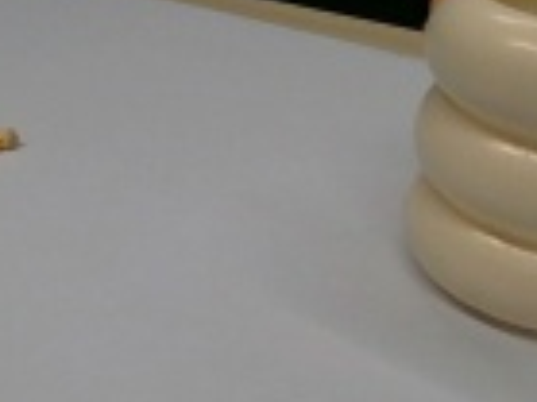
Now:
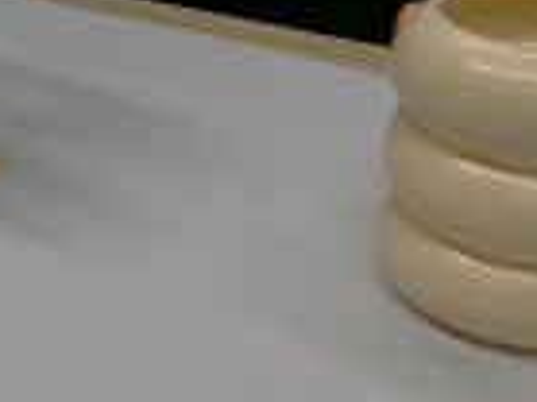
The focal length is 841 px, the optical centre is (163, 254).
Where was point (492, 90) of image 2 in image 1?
[532, 69]
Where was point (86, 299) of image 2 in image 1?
[107, 277]
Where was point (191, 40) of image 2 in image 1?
[213, 18]
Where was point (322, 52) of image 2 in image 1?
[346, 33]
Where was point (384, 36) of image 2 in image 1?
[414, 16]
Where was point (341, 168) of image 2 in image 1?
[367, 149]
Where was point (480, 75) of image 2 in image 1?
[520, 52]
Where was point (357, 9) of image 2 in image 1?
out of view
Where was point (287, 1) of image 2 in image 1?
out of view
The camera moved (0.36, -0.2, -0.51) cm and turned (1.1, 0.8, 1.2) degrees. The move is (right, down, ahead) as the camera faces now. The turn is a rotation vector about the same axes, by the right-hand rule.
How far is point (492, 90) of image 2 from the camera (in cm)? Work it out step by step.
In image 1: (532, 69)
Lens distortion: small
Corrected for the turn = (532, 69) rotated by (-1.1, -0.8, -1.2) degrees = (513, 79)
Shift in x = 513 - 492 = 21 px
Pixels from centre = 513 - 163 = 350 px
Depth = (focal length * move right - pixels from centre * move ahead) / shift = (841 * 0.36 - 350 * (-0.51)) / 21 = (302.76 - (-178.5)) / 21 = 481.26 / 21 = 22.9 cm
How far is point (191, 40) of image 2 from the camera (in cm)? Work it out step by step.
In image 1: (213, 18)
Lens distortion: small
Corrected for the turn = (213, 18) rotated by (-1.1, -0.8, -1.2) degrees = (196, 35)
Shift in x = 196 - 191 = 5 px, too small to triangulate
Depth by eye ~ 54.9 cm
